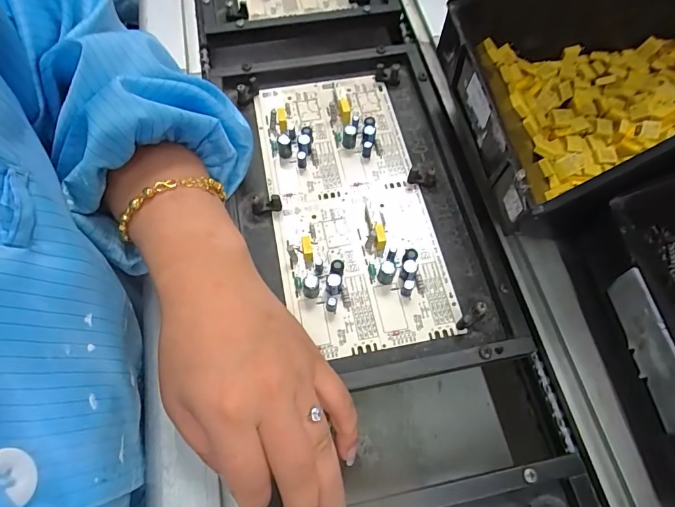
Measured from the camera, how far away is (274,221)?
29.7 cm

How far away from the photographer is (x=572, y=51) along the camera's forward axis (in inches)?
13.07

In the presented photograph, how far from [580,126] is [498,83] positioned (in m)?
0.068

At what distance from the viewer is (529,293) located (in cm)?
27.5

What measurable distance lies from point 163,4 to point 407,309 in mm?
340

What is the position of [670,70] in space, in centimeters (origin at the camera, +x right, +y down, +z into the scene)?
(25.8, -14.2, 33.8)

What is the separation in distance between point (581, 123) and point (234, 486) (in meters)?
0.321

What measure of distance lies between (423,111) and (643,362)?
222 mm

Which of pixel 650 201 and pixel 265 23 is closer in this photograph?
pixel 650 201

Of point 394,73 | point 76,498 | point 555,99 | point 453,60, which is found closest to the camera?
point 76,498

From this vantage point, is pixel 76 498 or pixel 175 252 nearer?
pixel 76 498

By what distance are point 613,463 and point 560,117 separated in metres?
0.225

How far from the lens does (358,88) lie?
14.07 inches

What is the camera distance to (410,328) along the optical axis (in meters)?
0.265

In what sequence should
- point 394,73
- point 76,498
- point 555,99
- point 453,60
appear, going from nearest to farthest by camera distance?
point 76,498, point 453,60, point 555,99, point 394,73

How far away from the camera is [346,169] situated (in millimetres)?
319

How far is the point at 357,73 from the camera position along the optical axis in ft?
1.183

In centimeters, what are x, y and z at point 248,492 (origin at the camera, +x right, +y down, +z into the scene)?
(-3.8, 10.2, 18.6)

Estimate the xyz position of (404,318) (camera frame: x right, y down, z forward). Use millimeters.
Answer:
(41, 40, 267)

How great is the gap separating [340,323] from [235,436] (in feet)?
0.333

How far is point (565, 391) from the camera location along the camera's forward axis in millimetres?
252

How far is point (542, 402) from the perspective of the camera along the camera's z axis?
0.258m

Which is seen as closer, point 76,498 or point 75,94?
point 76,498
